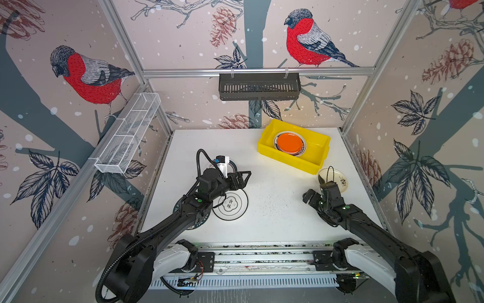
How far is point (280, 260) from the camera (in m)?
0.761
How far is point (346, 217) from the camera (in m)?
0.595
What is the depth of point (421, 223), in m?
0.709
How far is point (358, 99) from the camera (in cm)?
109.7
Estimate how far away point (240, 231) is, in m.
0.828
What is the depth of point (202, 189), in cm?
63.0
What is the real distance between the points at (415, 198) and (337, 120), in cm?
64.3
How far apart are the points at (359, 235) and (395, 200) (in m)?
0.439
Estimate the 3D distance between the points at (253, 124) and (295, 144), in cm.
32.4
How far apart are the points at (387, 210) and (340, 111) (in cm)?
62.1
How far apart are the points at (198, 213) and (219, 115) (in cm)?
75.8
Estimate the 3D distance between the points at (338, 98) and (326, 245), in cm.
81.8
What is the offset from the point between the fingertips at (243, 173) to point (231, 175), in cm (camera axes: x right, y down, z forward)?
-4.3, -0.6, -10.1
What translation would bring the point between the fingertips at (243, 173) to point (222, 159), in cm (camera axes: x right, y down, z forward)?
-8.2, -6.5, -6.9
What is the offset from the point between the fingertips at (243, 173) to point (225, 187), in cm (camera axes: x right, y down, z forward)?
-6.6, 4.1, -10.4
